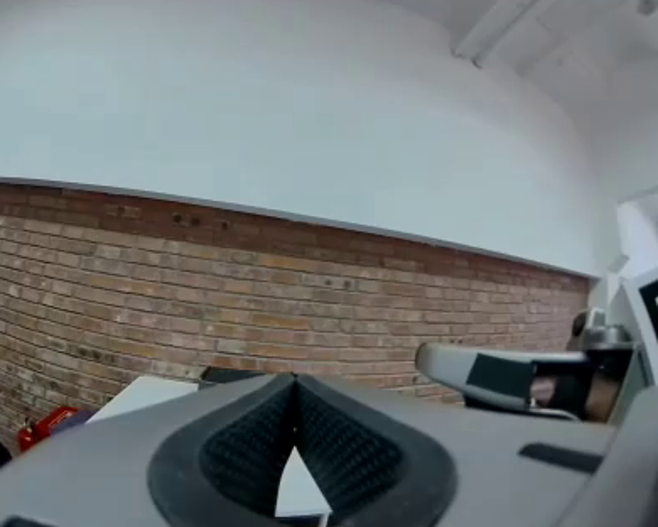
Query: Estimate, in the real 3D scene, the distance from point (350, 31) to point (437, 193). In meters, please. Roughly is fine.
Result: The segment joining point (350, 31) and point (437, 193) has a length of 1.03 meters.
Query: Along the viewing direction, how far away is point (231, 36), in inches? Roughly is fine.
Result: The z-distance from the camera to point (231, 36) is 35 inches.
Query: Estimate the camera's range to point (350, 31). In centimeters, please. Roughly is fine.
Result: Seen from the camera, point (350, 31) lies at a depth of 112 centimeters.
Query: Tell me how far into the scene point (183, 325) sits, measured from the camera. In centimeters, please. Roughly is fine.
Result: From where the picture was taken, point (183, 325) is about 86 centimeters away.
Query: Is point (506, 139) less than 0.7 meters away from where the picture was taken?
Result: No.
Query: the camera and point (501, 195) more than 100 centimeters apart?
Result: Yes.
